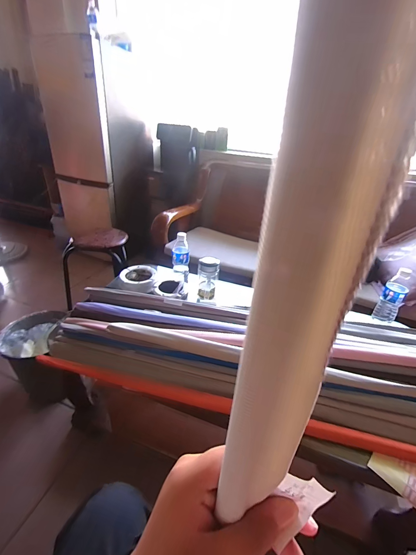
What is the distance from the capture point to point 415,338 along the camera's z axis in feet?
2.770

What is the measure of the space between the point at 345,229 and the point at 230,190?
2103 millimetres

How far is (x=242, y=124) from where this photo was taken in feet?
6.223

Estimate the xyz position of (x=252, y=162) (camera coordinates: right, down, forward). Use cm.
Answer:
(34.4, -89.0, 202.7)

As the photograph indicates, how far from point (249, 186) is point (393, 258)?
1.139 m

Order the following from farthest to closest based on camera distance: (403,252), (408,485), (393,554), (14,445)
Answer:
(403,252)
(14,445)
(393,554)
(408,485)

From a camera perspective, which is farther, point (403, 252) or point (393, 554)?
point (403, 252)

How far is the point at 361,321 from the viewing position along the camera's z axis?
91.3 cm

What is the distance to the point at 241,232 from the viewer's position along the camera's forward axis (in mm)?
2253

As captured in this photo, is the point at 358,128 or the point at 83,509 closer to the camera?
the point at 358,128

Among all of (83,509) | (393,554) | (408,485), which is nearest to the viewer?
(83,509)

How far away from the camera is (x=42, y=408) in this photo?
104.3 centimetres

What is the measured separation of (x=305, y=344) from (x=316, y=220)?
44mm

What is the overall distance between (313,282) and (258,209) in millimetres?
2190

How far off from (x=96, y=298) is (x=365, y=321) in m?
0.912

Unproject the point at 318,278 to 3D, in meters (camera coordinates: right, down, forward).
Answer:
(0.033, 0.000, 0.079)

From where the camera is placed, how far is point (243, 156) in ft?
6.694

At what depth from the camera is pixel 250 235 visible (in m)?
2.277

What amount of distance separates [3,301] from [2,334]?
2.667 feet

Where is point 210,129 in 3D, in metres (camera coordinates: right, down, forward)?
(0.014, -1.043, 1.840)

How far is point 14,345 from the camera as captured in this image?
101.3 cm

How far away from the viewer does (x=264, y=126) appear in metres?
1.929

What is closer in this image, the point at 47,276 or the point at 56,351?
the point at 56,351
